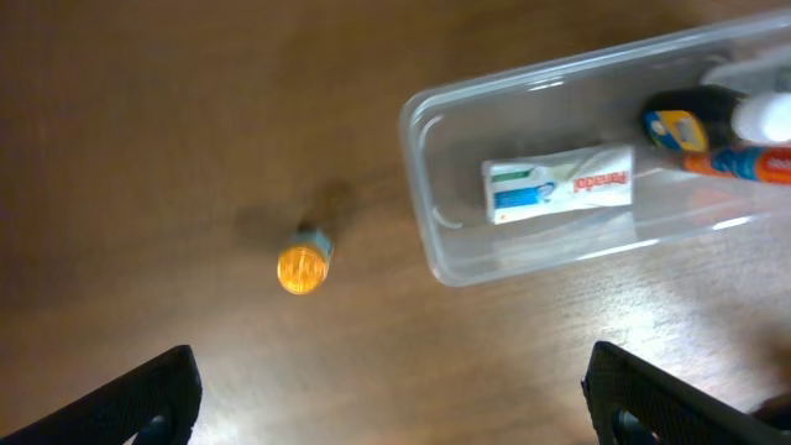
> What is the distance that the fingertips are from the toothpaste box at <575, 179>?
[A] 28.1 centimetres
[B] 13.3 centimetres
A
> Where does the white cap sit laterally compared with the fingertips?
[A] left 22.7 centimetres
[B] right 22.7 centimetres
B
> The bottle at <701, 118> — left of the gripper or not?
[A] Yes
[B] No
B
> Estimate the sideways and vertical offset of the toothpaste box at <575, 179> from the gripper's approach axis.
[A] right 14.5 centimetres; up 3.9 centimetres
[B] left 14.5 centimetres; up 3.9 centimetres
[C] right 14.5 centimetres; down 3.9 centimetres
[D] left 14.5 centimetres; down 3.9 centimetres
C
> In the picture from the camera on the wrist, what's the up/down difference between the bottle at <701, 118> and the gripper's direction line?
up 1.4 centimetres
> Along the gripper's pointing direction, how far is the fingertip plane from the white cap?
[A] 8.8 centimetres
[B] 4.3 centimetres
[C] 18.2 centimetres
C
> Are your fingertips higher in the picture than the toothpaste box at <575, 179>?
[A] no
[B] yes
A
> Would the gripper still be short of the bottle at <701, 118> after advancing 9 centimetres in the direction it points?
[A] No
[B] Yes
B
